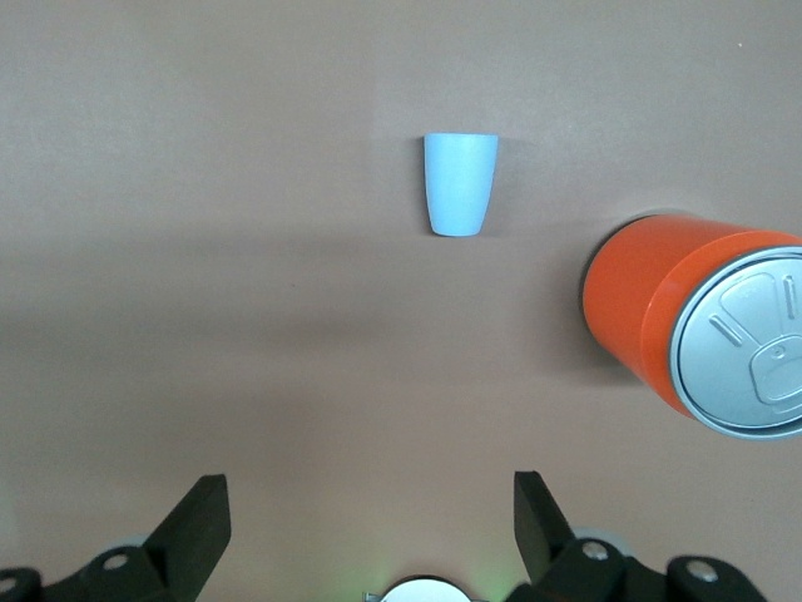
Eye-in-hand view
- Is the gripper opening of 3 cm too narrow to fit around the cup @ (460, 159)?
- Yes
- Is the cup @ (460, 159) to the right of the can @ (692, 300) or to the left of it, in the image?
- Left
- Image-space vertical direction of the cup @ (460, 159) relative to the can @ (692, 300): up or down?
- Up
